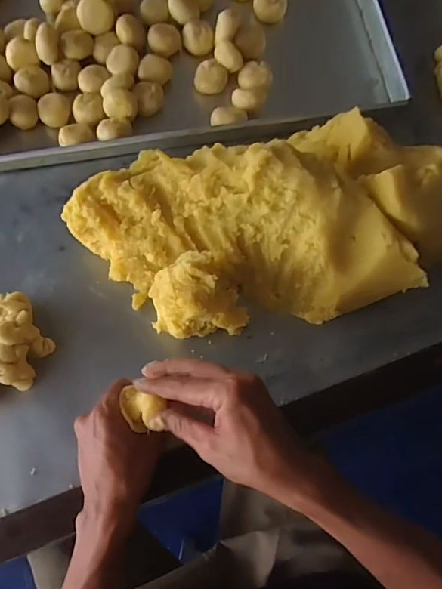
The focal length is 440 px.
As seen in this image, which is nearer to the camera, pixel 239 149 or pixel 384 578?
pixel 384 578

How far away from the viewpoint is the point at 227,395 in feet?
1.037

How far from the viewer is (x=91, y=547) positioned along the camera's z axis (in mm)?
323

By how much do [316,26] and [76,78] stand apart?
34.6 centimetres

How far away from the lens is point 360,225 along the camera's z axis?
18.23 inches

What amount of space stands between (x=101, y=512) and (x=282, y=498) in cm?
14.8

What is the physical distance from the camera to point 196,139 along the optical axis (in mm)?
539

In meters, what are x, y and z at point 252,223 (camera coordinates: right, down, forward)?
(0.029, -0.067, 0.469)

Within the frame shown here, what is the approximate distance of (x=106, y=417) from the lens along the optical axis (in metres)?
0.356

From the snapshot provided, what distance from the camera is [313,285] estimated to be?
1.578ft

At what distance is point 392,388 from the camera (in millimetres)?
1227

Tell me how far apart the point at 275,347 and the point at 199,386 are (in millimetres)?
157

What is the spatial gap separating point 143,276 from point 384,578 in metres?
0.351

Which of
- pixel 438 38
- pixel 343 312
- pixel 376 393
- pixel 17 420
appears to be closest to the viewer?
pixel 17 420

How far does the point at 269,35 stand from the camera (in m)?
0.676

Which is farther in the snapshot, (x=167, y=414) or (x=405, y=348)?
(x=405, y=348)

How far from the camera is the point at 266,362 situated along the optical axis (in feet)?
1.514

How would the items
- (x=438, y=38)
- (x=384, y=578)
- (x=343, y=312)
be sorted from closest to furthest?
(x=384, y=578), (x=343, y=312), (x=438, y=38)

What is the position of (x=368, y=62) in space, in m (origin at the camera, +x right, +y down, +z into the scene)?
(0.181, -0.286, 0.644)

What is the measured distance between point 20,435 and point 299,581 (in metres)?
0.338

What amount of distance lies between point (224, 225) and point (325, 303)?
131 mm

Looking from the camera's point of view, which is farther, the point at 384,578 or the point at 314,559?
the point at 314,559

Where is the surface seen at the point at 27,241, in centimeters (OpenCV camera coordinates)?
(-22.6, -6.0, 50.9)
